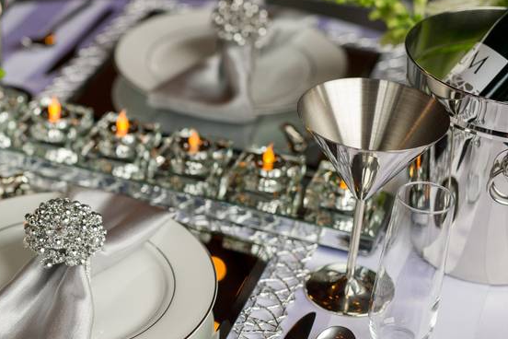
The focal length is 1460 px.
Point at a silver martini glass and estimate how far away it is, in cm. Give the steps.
Pixel: (364, 162)
Edges: (337, 311), (381, 81)
Size in the image = √((381 − 337)² + (311 − 81)²) = 234 px
Actual size ≈ 20.8 cm
Distance from the camera = focal length × actual size / size in the image = 1460 × 20.8 / 234 = 129.8 cm
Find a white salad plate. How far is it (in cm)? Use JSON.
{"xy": [124, 303], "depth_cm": 128.0}
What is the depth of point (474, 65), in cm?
131.9
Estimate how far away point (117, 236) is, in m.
1.308
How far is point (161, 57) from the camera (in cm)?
171.0
